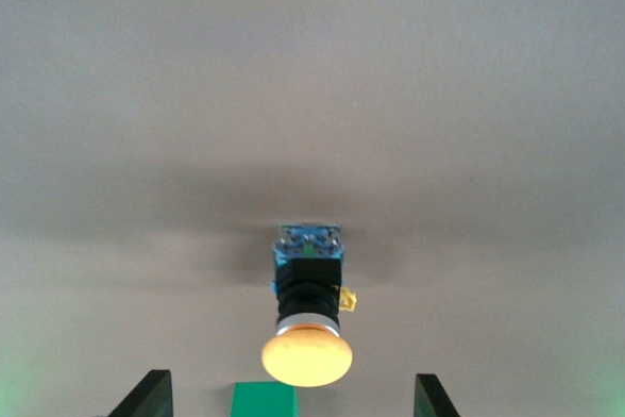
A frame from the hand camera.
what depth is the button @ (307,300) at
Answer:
18.7 centimetres
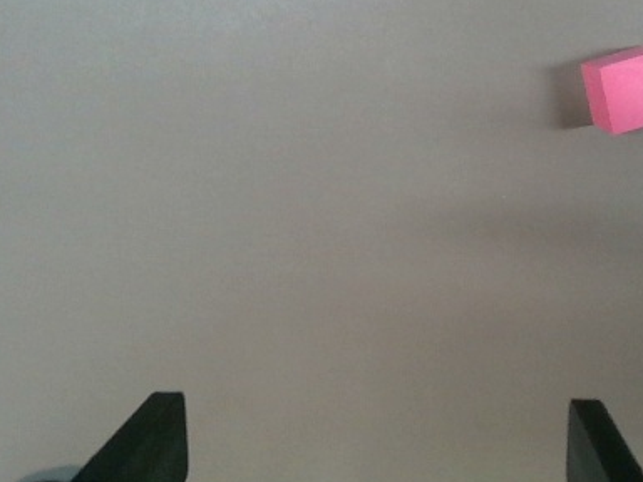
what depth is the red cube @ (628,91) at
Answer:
54.3 centimetres
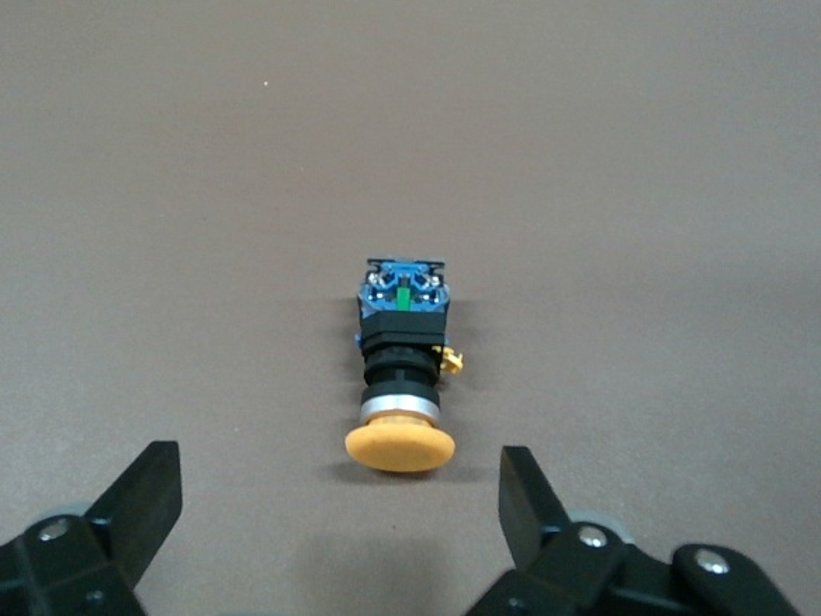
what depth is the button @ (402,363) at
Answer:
20.0 centimetres
